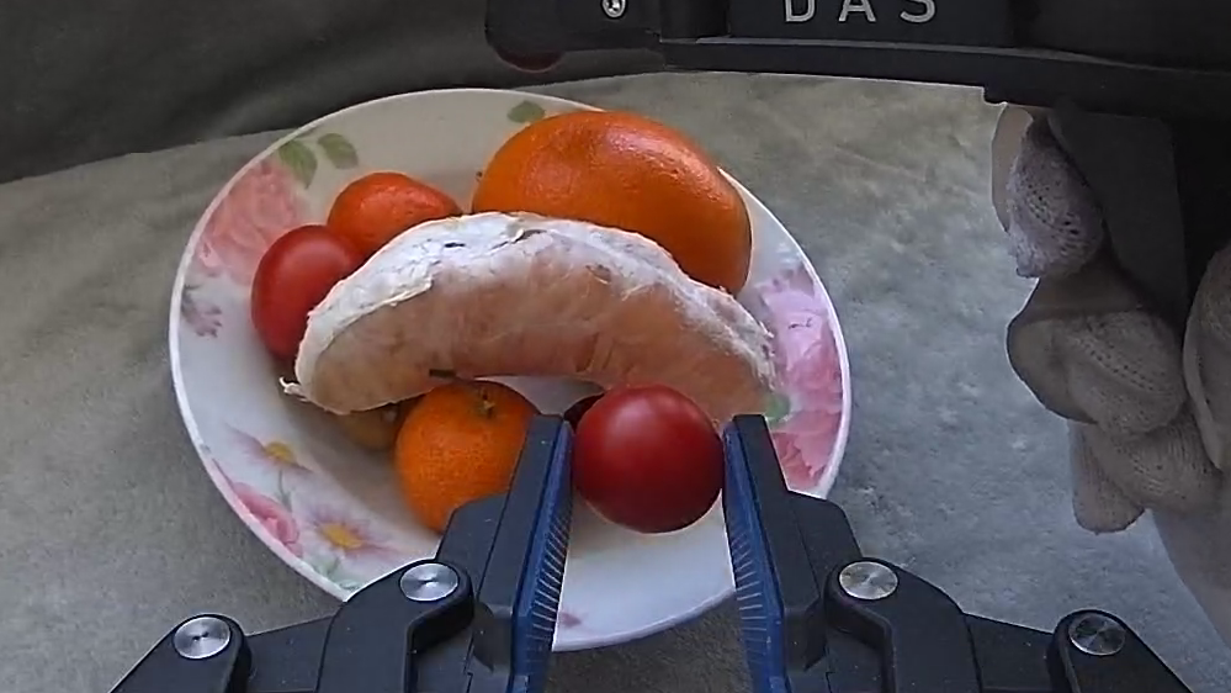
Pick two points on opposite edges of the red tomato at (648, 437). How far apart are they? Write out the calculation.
Actual span ≈ 2.4 cm
Edges: (648, 385), (648, 532)
Span in pixels = 532 - 385 = 147 px
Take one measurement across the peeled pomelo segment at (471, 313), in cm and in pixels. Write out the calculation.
Actual span ≈ 9.8 cm
Edges: (316, 310), (754, 320)
Span in pixels = √((754 - 316)² + (320 - 310)²) = 438 px
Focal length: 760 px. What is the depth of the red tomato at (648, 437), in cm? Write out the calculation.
Distance = focal length × actual span / span in pixels = 760 × 2.4 / 147 = 12.4 cm
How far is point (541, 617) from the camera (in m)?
0.081
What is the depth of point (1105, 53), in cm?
6.9
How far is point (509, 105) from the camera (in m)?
0.251
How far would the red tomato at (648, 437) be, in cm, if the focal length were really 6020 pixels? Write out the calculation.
Distance = focal length × actual span / span in pixels = 6020 × 2.4 / 147 = 98.3 cm
